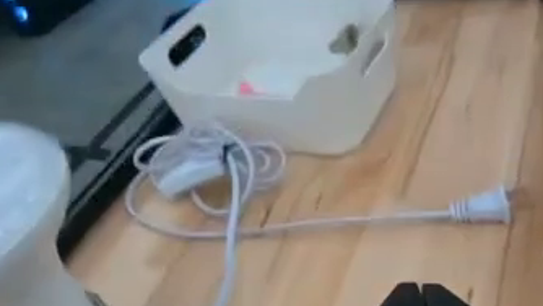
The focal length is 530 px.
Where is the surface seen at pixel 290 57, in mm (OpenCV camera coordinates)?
(21, -94, 549)

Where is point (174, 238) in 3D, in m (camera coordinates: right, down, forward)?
(-0.071, 0.065, 0.415)

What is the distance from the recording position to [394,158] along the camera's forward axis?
40.9cm

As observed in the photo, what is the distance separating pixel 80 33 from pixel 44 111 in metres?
0.768

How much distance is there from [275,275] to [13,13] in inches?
133.96

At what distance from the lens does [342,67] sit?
387 millimetres

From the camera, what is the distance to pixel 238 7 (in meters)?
0.545

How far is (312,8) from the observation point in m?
0.503

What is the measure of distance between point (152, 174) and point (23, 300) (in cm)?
23.0

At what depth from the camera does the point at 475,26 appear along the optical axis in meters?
0.525

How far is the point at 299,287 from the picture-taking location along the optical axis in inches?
13.38

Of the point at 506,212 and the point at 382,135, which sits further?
the point at 382,135

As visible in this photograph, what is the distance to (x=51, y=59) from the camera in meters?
3.030

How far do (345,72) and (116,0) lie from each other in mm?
3289

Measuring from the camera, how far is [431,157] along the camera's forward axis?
0.395 metres

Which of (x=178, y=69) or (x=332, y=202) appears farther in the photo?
(x=178, y=69)

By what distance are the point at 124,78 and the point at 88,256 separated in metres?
2.278

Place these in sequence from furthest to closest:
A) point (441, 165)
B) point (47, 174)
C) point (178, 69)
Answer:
point (178, 69), point (441, 165), point (47, 174)

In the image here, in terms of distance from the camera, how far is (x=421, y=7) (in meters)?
0.588

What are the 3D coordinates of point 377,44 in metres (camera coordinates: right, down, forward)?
(0.089, -0.089, 0.438)

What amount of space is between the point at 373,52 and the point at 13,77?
289.1cm

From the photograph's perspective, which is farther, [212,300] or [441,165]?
[441,165]

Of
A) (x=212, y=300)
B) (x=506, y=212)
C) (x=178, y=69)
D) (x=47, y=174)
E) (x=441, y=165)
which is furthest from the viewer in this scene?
(x=178, y=69)
